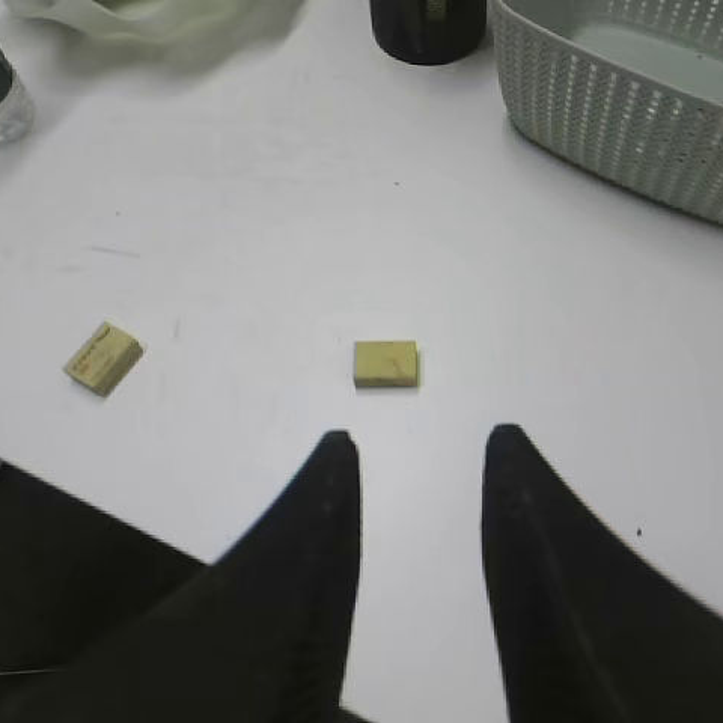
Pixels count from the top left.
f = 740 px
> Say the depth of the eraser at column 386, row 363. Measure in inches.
~13.9 inches
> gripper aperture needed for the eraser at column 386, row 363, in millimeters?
~32 millimeters
